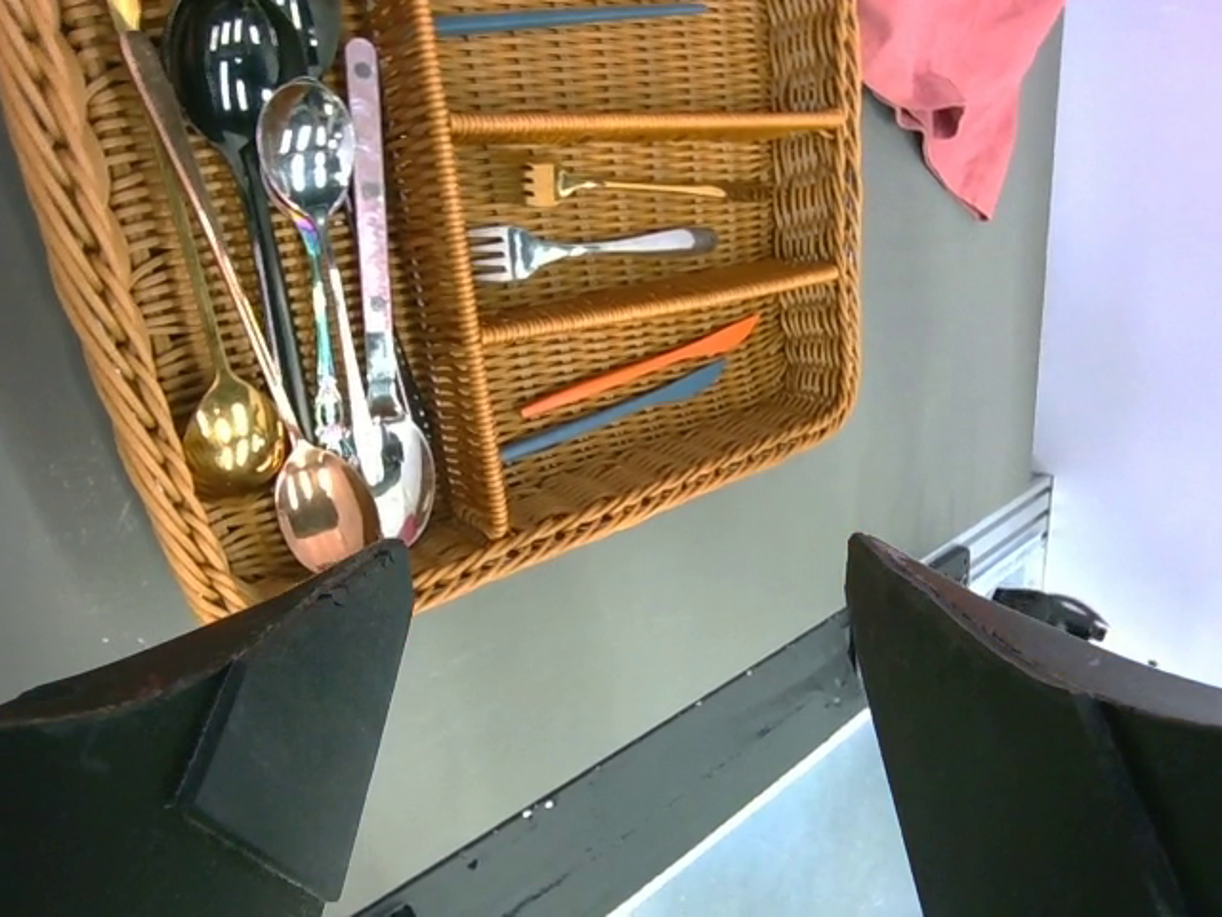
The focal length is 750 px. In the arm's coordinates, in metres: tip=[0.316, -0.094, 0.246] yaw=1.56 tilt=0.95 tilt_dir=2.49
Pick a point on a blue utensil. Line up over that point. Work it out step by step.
Blue utensil: at (694, 383)
Spot straight below the gripper: (308, 445)
Offset right in the image ~ 0.234 m
Offset up in the image ~ 0.016 m
Image right, in the arm's axes = (cos(yaw), sin(yaw)) = (cos(1.56), sin(1.56)) = (0.011, 1.000)
Image up, in the arm's axes = (-sin(yaw), cos(yaw)) = (-1.000, 0.011)
Move = offset right * image right + offset up * image up = 0.234 * (0.011, 1.000) + 0.016 * (-1.000, 0.011) = (-0.013, 0.234) m
Target = tip + move = (0.316, -0.094) + (-0.013, 0.234) = (0.303, 0.140) m
Length of the move = sqrt((-0.013)**2 + 0.234**2) = 0.234 m
Lined up before the move (within 0.02 m)? 0.234 >= 0.02, so no
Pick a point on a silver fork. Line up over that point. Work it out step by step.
Silver fork: at (506, 253)
Spot straight below the gripper: (308, 445)
Offset right in the image ~ 0.098 m
Offset up in the image ~ 0.084 m
Image right, in the arm's axes = (cos(yaw), sin(yaw)) = (cos(1.56), sin(1.56)) = (0.011, 1.000)
Image up, in the arm's axes = (-sin(yaw), cos(yaw)) = (-1.000, 0.011)
Move = offset right * image right + offset up * image up = 0.098 * (0.011, 1.000) + 0.084 * (-1.000, 0.011) = (-0.083, 0.099) m
Target = tip + move = (0.316, -0.094) + (-0.083, 0.099) = (0.233, 0.005) m
Length of the move = sqrt((-0.083)**2 + 0.099**2) = 0.129 m
Lined up before the move (within 0.02 m)? 0.129 >= 0.02, so no
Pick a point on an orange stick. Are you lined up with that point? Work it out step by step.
Orange stick: at (732, 335)
Spot straight below the gripper: (308, 445)
Offset right in the image ~ 0.266 m
Offset up in the image ~ 0.045 m
Image right, in the arm's axes = (cos(yaw), sin(yaw)) = (cos(1.56), sin(1.56)) = (0.011, 1.000)
Image up, in the arm's axes = (-sin(yaw), cos(yaw)) = (-1.000, 0.011)
Move = offset right * image right + offset up * image up = 0.266 * (0.011, 1.000) + 0.045 * (-1.000, 0.011) = (-0.042, 0.266) m
Target = tip + move = (0.316, -0.094) + (-0.042, 0.266) = (0.274, 0.172) m
Length of the move = sqrt((-0.042)**2 + 0.266**2) = 0.269 m
Lined up (within 0.02 m)? 0.269 >= 0.02, so no
